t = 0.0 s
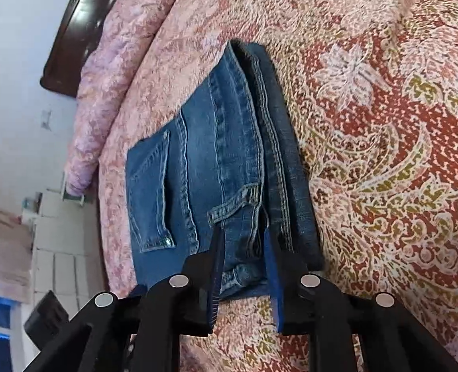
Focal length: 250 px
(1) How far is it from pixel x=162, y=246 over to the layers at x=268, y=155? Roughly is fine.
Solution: Roughly 15 cm.
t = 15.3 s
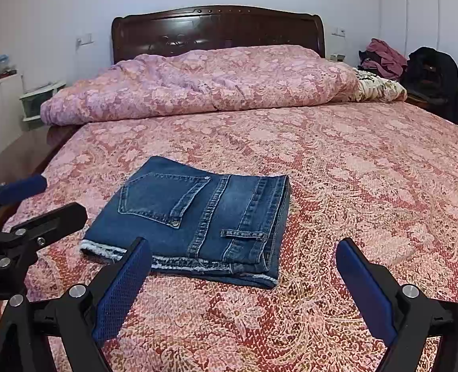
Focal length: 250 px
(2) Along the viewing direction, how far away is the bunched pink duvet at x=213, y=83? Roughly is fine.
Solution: The camera is 91 cm from the bunched pink duvet at x=213, y=83.
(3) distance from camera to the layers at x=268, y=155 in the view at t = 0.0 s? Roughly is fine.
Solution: Roughly 15 cm.
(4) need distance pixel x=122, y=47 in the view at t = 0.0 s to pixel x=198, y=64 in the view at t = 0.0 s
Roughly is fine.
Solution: Approximately 61 cm.
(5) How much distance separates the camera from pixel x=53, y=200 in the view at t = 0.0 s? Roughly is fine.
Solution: I'd say 183 cm.
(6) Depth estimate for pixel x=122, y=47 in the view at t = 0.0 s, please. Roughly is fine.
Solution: Estimated at 71 cm.
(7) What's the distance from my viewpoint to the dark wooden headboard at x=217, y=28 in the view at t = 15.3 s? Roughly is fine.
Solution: Roughly 166 cm.
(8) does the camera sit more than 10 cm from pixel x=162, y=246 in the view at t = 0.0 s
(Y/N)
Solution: Y
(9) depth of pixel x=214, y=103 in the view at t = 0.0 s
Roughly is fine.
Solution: Roughly 19 cm.
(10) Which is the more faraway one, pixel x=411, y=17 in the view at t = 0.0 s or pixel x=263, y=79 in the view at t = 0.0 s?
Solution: Looks like pixel x=263, y=79 in the view at t = 0.0 s.
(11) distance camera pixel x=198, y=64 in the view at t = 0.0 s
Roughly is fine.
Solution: Pixel x=198, y=64 in the view at t = 0.0 s sits about 31 cm away.
